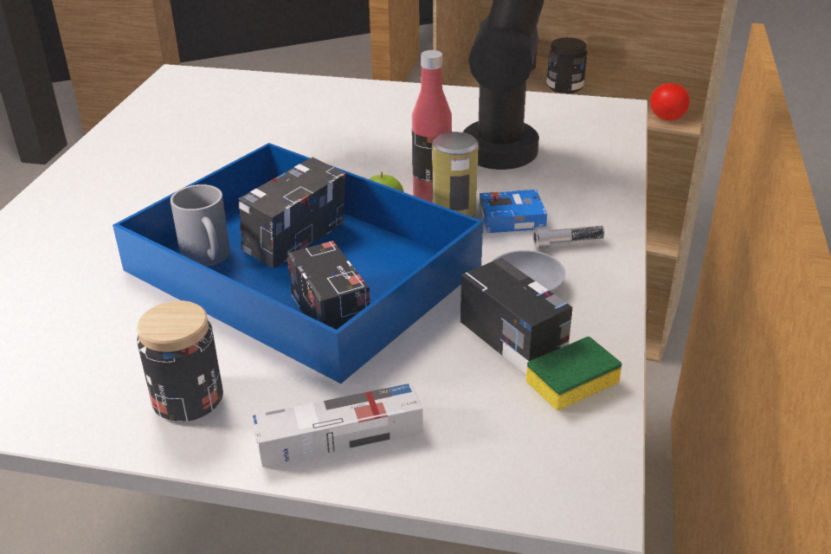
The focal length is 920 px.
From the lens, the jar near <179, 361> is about 0.976 meters away.
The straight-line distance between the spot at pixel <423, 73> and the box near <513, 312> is 0.430 meters.
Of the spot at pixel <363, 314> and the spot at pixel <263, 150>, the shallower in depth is the spot at pixel <363, 314>.
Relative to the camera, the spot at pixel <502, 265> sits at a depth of 1.146 meters.
